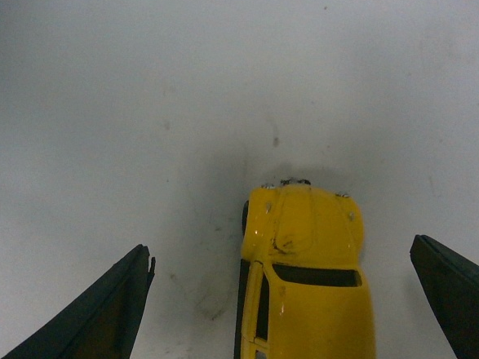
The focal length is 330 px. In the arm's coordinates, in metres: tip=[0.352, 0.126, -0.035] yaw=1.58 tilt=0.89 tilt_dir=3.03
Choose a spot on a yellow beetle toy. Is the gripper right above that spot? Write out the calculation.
Yellow beetle toy: pixel (306, 285)
Spot straight below the gripper: (265, 247)
Error right in the picture ≈ 0.010 m
Error up in the picture ≈ -0.011 m
Picture right, in the arm's axes = (cos(yaw), sin(yaw)) = (cos(1.58), sin(1.58)) = (-0.009, 1.000)
Picture up, in the arm's axes = (-sin(yaw), cos(yaw)) = (-1.000, -0.009)
Move = error right × picture right + error up × picture up = 0.010 × (-0.009, 1.000) + (-0.011) × (-1.000, -0.009) = (0.011, 0.010) m
New position = tip + move = (0.352, 0.126) + (0.011, 0.010) = (0.363, 0.136) m
Distance to move = √(0.011² + 0.010²) = 0.015 m
Lined up (within 0.02 m)? 0.015 < 0.02, so yes
